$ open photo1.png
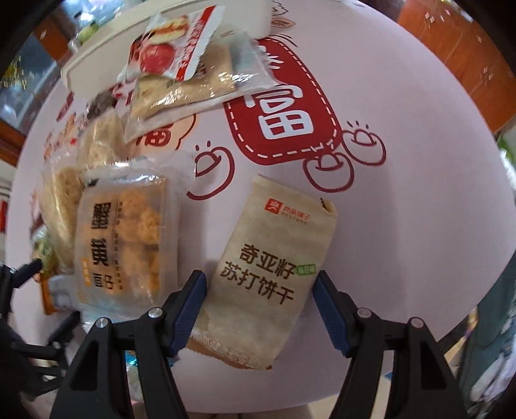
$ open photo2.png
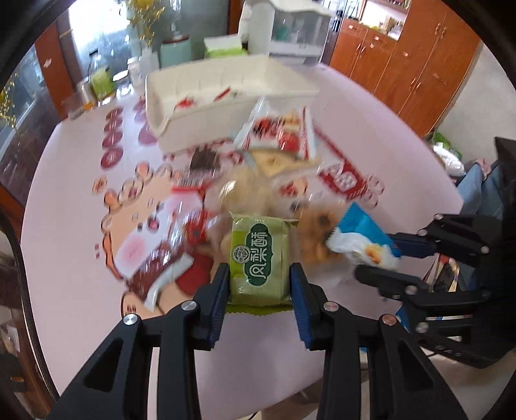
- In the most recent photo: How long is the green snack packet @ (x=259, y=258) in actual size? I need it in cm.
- About 5.5 centimeters.
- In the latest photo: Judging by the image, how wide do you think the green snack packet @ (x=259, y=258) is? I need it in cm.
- About 3.6 centimeters.
